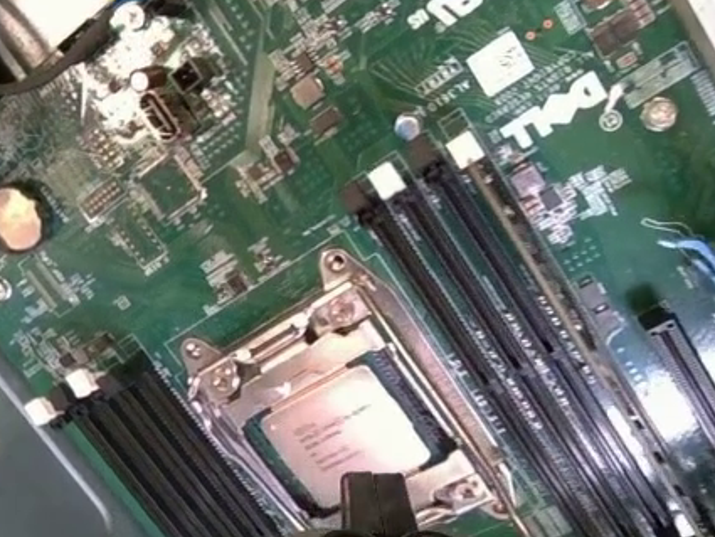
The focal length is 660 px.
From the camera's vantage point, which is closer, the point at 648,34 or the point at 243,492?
the point at 648,34

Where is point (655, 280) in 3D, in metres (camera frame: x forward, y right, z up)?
(0.184, 0.081, -0.003)

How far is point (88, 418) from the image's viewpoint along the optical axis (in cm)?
21.9

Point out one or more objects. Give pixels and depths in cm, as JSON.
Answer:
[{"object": "small flat square cpu", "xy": [342, 435], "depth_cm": 20.3}]

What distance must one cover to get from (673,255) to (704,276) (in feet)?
0.03

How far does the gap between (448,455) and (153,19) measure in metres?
0.15

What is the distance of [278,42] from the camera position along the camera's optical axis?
18.0cm

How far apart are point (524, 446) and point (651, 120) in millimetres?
98

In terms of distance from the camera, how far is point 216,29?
0.18m

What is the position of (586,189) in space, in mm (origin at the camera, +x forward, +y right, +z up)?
(180, 61, 21)

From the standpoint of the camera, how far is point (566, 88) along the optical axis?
173 millimetres

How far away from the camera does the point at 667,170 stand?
17.5cm

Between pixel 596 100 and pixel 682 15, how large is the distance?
0.085ft

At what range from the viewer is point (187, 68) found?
176 mm

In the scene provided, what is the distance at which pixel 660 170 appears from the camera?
176 millimetres

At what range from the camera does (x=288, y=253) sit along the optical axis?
0.646ft

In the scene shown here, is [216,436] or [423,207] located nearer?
[423,207]

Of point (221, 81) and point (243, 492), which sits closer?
point (221, 81)
